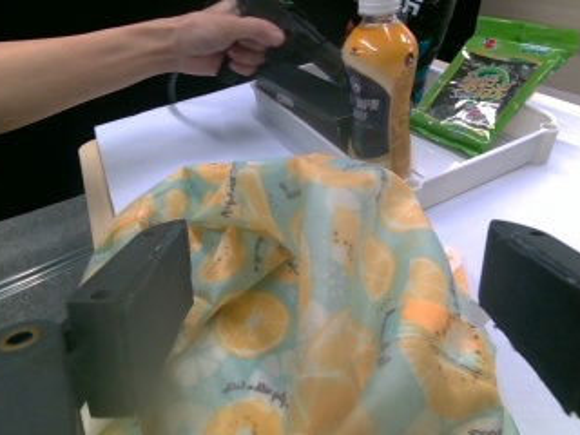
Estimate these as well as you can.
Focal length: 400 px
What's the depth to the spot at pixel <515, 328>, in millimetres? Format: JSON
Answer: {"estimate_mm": 86}
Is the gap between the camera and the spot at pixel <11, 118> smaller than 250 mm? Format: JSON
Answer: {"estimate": false}
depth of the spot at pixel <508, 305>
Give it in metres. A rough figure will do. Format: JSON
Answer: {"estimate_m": 0.09}
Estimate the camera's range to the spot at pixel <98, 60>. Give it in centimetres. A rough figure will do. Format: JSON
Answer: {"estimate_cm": 40}
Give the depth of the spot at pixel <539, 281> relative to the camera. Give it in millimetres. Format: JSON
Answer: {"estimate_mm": 78}
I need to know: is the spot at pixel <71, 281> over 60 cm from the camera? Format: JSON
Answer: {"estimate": true}
